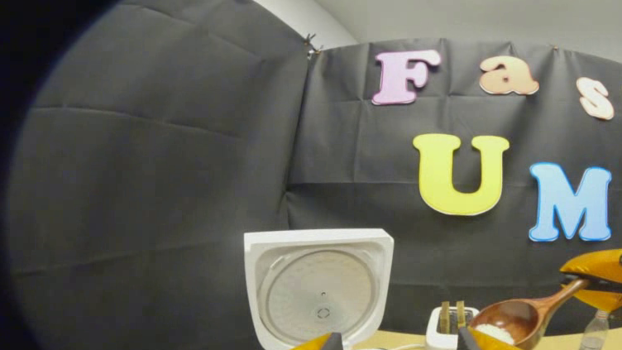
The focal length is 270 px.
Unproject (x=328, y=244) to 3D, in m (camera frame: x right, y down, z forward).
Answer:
(0.024, 0.116, 0.379)

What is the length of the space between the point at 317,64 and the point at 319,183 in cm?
70.6

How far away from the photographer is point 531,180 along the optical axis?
0.68 meters

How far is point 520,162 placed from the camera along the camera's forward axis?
2.340ft

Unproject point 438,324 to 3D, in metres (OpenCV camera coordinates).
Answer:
(0.274, 0.390, 0.459)

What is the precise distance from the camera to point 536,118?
70.8cm

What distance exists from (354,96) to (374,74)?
0.503 feet

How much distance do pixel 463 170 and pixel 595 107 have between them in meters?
0.69

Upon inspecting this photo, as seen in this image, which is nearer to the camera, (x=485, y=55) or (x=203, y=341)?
(x=203, y=341)

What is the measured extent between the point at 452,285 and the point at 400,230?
0.30 meters

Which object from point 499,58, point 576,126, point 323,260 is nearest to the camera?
point 323,260

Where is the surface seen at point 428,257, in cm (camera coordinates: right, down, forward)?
(40.0, 32.5, 80.5)

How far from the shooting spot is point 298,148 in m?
1.16

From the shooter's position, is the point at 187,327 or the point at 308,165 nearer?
the point at 187,327

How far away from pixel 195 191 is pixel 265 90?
54.9cm

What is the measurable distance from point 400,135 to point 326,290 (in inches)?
30.09

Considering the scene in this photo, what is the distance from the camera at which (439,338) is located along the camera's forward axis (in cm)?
38.7

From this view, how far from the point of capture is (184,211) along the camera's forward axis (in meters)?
0.74

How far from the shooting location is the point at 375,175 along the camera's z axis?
0.97 m

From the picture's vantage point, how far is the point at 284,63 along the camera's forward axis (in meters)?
1.16

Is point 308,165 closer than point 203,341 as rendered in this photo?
No

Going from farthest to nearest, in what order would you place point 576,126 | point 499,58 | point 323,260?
point 499,58
point 576,126
point 323,260

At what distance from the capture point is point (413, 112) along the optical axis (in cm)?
96.7
